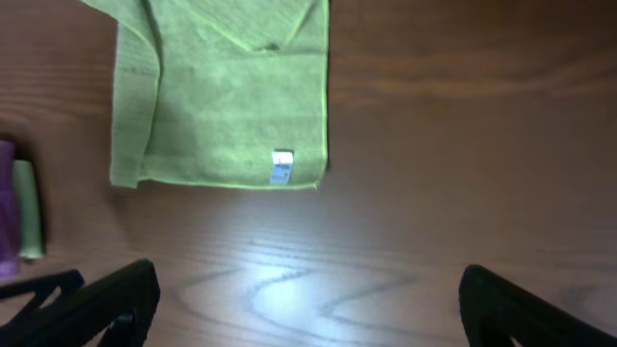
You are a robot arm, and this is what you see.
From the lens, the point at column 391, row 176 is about 325 millimetres away.
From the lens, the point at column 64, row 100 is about 387 millimetres away.
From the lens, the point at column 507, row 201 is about 307 millimetres away.
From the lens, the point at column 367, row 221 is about 333 millimetres away.
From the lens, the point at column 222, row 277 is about 369 millimetres away.
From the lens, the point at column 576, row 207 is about 297 millimetres away.
